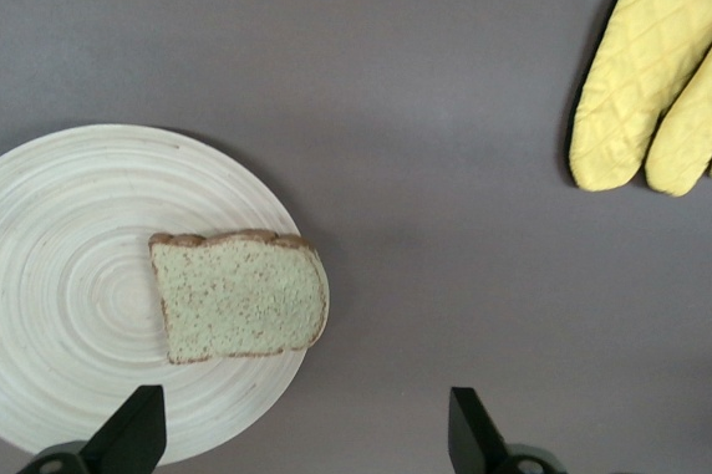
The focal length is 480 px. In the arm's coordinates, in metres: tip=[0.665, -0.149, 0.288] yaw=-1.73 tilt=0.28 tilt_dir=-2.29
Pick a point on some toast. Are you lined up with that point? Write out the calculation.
Toast: at (238, 295)
Spot straight below the gripper: (253, 242)
Offset right in the image ≈ -0.016 m
Offset up in the image ≈ -0.047 m
Image right, in the arm's axes = (cos(yaw), sin(yaw)) = (cos(-1.73), sin(-1.73)) = (-0.159, -0.987)
Image up, in the arm's axes = (-sin(yaw), cos(yaw)) = (0.987, -0.159)
Move = offset right × image right + offset up × image up = -0.016 × (-0.159, -0.987) + (-0.047) × (0.987, -0.159) = (-0.044, 0.023) m
Target = tip + move = (0.665, -0.149) + (-0.044, 0.023) = (0.621, -0.126) m
Distance to move = √((-0.044)² + 0.023²) = 0.050 m
Lined up (within 0.02 m)? 0.050 ≥ 0.02, so no
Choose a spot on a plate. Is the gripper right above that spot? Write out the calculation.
Plate: at (36, 302)
Spot straight below the gripper: (253, 242)
Offset right in the image ≈ -0.181 m
Offset up in the image ≈ -0.046 m
Image right, in the arm's axes = (cos(yaw), sin(yaw)) = (cos(-1.73), sin(-1.73)) = (-0.159, -0.987)
Image up, in the arm's axes = (-sin(yaw), cos(yaw)) = (0.987, -0.159)
Move = offset right × image right + offset up × image up = -0.181 × (-0.159, -0.987) + (-0.046) × (0.987, -0.159) = (-0.017, 0.186) m
Target = tip + move = (0.665, -0.149) + (-0.017, 0.186) = (0.648, 0.037) m
Distance to move = √((-0.017)² + 0.186²) = 0.187 m
Lined up (within 0.02 m)? 0.187 ≥ 0.02, so no
